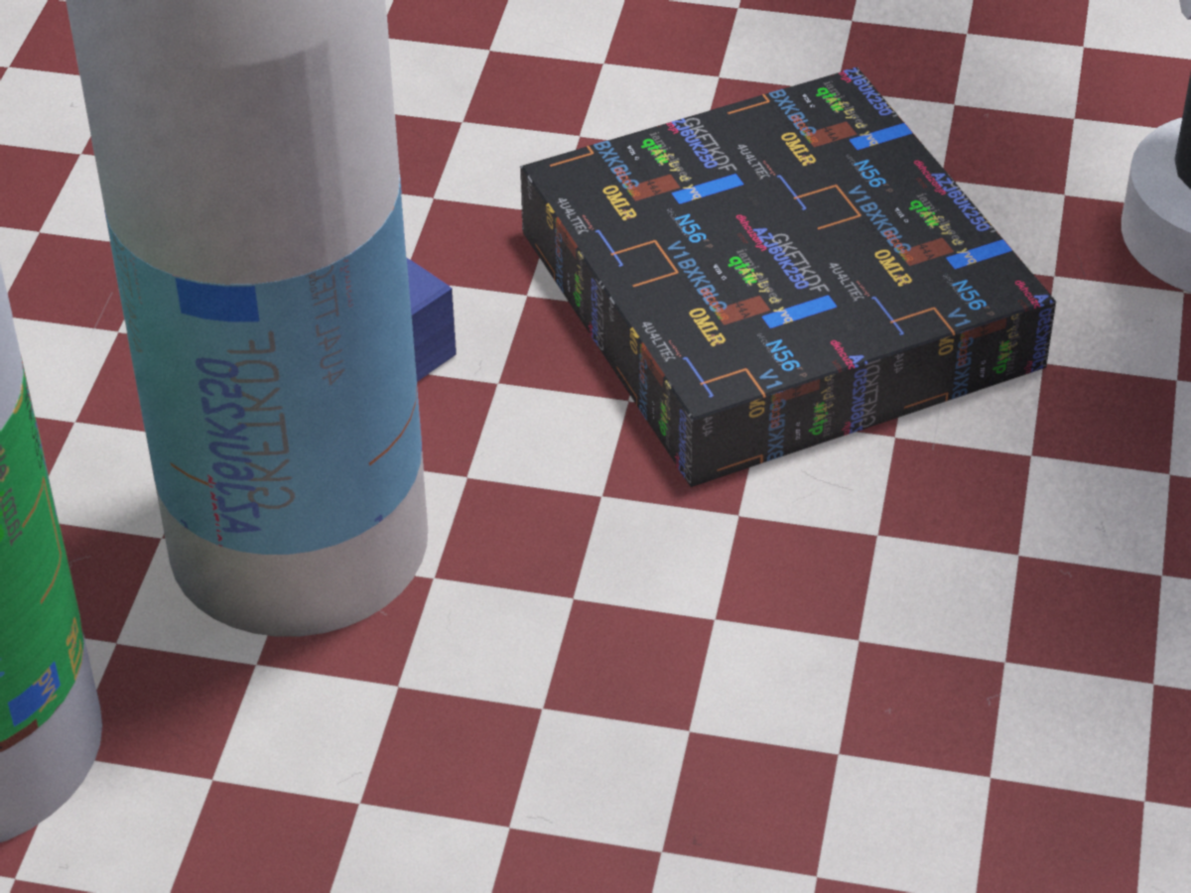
How far into the scene is the box at [782, 273], counting from the camera (centimetres)? Answer in a sentence. Answer: The box at [782, 273] lies at roughly 95.3 cm from the camera.
Distance of the box at [782, 273] relative to pixel [98, 489] (centimetres)? Answer in a sentence. Answer: A string stretched from pixel [98, 489] to the box at [782, 273] would measure 25.1 cm.
Tell me the distance from the camera to pixel [22, 196]. Give it in centimetres. Answer in a sentence. Answer: The picture puts pixel [22, 196] at a depth of 104.0 cm.
closer to camera: pixel [218, 834] or pixel [743, 207]? Answer in a sentence. Answer: Of the two, pixel [218, 834] and pixel [743, 207], the one nearest the camera is pixel [218, 834].
Length of the straight line joining pixel [422, 529] and pixel [22, 196] (centimetres)? Answer in a sentence. Answer: The segment joining pixel [422, 529] and pixel [22, 196] has a length of 25.0 cm.
So how far away from us is pixel [181, 489] in this picture (centimetres)? Answer in a sentence. Answer: The distance between the lens and pixel [181, 489] is 84.8 cm.
What depth would a depth sensor at the camera report for pixel [422, 529] (centimetres)? Answer in a sentence. Answer: The picture puts pixel [422, 529] at a depth of 89.7 cm.
